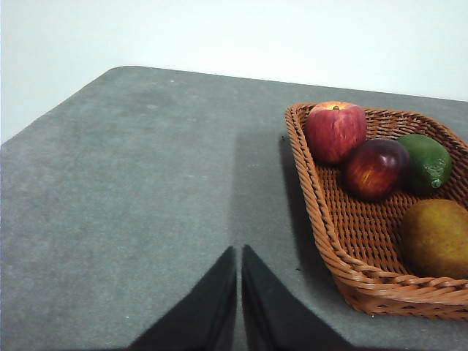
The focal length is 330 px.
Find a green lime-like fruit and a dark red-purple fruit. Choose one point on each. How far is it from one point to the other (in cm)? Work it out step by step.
Green lime-like fruit: pixel (425, 160), depth ≈ 33.9 cm
Dark red-purple fruit: pixel (376, 169), depth ≈ 31.7 cm
Gap across the image ≈ 5.9 cm
Depth gap = 33.9 - 31.7 = 2.2 cm
Distance = √(gap across the image² + depth gap²) = √(5.9² + 2.2²) = 6.3 cm
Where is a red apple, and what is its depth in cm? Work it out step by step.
Position in the image: (336, 129)
Opposite edges: (335, 101), (335, 164)
Span in pixels = 164 - 101 = 63 px
Physical span ≈ 7.4 cm
Distance = focal length · physical span / span in pixels = 330 · 7.4 / 63 = 38.8 cm
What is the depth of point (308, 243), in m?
0.30
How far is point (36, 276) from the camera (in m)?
0.24
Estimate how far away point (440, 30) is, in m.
0.65
